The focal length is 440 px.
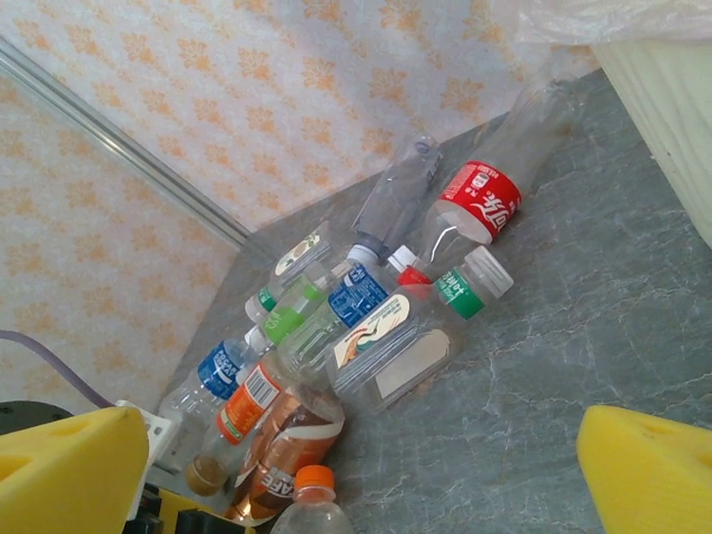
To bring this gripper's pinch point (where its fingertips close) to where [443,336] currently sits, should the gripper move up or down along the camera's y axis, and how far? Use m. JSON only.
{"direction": "down", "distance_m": 0.023}

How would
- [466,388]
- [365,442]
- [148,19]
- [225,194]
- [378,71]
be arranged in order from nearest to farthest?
[466,388] < [365,442] < [378,71] < [148,19] < [225,194]

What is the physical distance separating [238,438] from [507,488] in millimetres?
257

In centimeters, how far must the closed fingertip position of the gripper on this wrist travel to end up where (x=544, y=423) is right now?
22.3

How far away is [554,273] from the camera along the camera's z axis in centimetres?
33.4

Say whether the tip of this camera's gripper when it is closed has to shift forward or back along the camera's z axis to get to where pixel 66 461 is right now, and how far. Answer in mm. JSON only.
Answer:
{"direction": "back", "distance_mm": 24}

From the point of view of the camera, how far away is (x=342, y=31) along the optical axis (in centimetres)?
51.8

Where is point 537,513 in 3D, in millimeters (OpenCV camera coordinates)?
(101, 142, 245)

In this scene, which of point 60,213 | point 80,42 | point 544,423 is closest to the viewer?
point 544,423

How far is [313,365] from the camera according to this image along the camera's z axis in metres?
0.402

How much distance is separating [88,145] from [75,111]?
0.057 metres

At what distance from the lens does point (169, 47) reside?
612 mm

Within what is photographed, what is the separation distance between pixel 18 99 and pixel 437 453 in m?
0.839

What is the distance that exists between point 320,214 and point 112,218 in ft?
1.257

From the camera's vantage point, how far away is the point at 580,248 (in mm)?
331

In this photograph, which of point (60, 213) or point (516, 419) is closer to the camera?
point (516, 419)

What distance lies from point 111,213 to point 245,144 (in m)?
0.282

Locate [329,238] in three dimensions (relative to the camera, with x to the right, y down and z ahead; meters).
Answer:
(-0.036, -0.029, 0.508)

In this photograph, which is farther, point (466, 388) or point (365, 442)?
point (365, 442)

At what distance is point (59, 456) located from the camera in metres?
0.069

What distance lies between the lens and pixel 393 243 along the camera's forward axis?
48.6cm

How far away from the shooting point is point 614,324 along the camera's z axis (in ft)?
0.915

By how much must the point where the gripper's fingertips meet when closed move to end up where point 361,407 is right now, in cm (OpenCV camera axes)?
(0.0, 9.4, 29.6)

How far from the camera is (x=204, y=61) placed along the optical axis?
61.4cm

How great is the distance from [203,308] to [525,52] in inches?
27.82

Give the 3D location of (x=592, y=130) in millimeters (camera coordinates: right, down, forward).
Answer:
(213, -122, 397)

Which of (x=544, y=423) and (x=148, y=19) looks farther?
(x=148, y=19)
